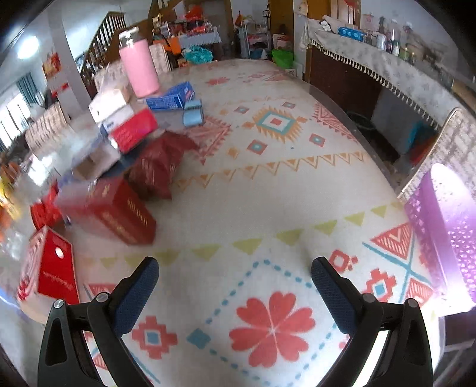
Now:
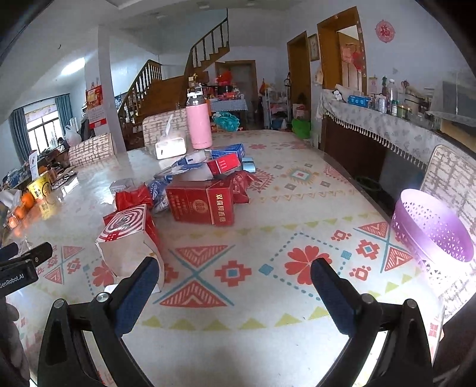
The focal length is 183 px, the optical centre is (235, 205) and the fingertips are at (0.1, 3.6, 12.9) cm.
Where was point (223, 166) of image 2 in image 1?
[126, 138]
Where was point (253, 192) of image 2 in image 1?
[192, 164]
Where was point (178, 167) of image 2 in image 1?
[91, 143]
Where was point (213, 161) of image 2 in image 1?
[115, 132]
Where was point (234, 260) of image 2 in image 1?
[153, 316]
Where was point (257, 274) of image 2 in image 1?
[185, 345]
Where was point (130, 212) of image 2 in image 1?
[33, 246]
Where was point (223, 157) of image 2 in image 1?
[123, 125]
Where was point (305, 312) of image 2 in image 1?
out of view
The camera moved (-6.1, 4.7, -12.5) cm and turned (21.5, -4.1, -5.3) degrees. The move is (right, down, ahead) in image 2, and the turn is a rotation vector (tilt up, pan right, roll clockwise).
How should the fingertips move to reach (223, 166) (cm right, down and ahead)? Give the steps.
Match in image 1: (126, 138)
Lens distortion: too large to triangulate
Depth ~ 27.2 cm
Right of the camera = (x - centre x) * depth / focal length = (223 - 235) * 27.2 / 183 = -1.8 cm
Down from the camera = (y - centre y) * depth / focal length = (166 - 205) * 27.2 / 183 = -5.8 cm
Offset = (right, down, depth) - fingertips = (-1.8, -5.8, 27.2) - (0.1, 3.6, 12.9) = (-1.9, -9.4, 14.3) cm
Between the fingers? no
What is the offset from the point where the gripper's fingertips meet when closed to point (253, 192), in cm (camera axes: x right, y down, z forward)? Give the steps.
Match in image 1: (192, 164)
Lens distortion: small
Without the rotation = (192, 164) rotated by (-21.5, 4.1, 5.3) degrees = (207, 230)
Parallax in x = 207 - 253 = -46 px
Pixels from centre = 207 - 235 = -28 px
Depth = (focal length * move right - pixels from centre * move ahead) / parallax = (183 * (-6.1) - (-28) * (-12.5)) / (-46) = (-1116.3 - 350) / (-46) = -1466.3 / (-46) = 31.9 cm
Right of the camera = (x - centre x) * depth / focal length = (253 - 235) * 31.9 / 183 = 3.1 cm
Down from the camera = (y - centre y) * depth / focal length = (192 - 205) * 31.9 / 183 = -2.3 cm
Offset = (right, down, depth) - fingertips = (3.1, -2.3, 31.9) - (0.1, 3.6, 12.9) = (3.0, -5.9, 19.0) cm
Between the fingers? no
